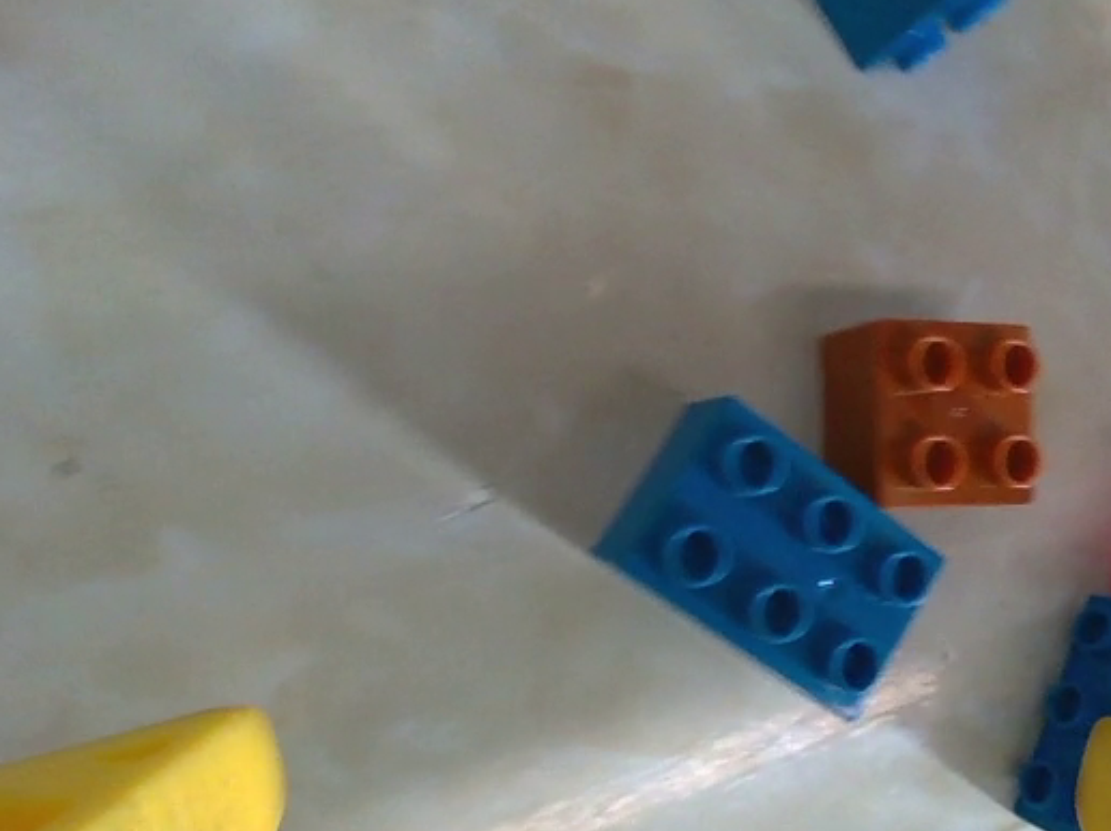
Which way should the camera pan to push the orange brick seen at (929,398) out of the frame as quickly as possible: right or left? Left.
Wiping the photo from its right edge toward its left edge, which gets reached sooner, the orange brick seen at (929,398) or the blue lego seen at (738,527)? The orange brick.
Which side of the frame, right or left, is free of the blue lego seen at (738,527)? Left.
